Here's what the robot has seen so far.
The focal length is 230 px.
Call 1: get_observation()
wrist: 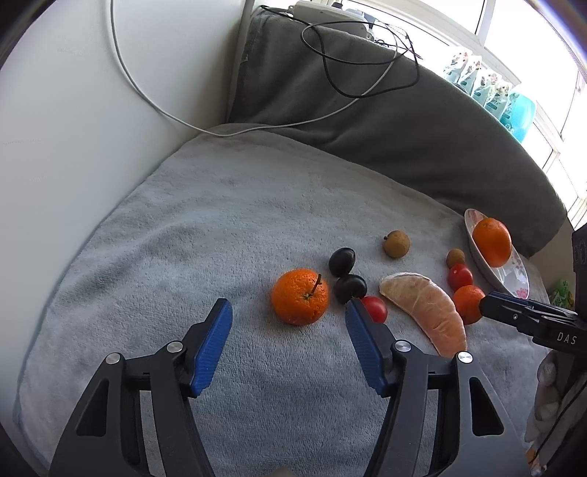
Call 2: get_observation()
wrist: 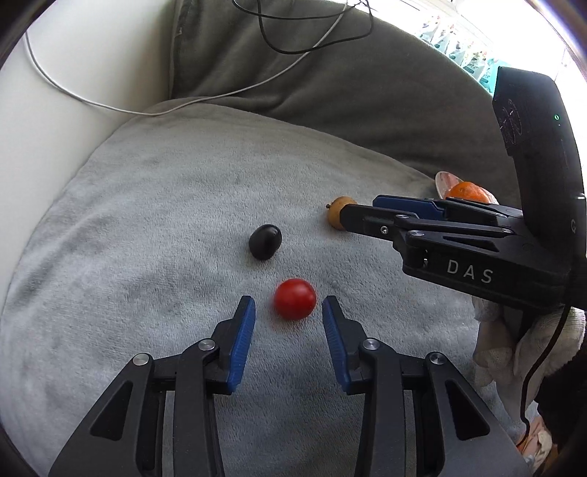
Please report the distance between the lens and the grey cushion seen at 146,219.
approximately 5.5 inches
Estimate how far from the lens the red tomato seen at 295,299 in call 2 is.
approximately 4.8 inches
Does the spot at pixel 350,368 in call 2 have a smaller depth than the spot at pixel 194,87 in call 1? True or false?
true
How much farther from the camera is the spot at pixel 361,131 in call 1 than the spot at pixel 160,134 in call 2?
4.4 inches
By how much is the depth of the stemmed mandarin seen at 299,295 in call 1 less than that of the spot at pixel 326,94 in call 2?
5.1 inches
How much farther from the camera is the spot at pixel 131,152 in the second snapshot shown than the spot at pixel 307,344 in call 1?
1.5 inches
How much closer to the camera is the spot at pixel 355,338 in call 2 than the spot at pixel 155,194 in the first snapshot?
4.0 inches
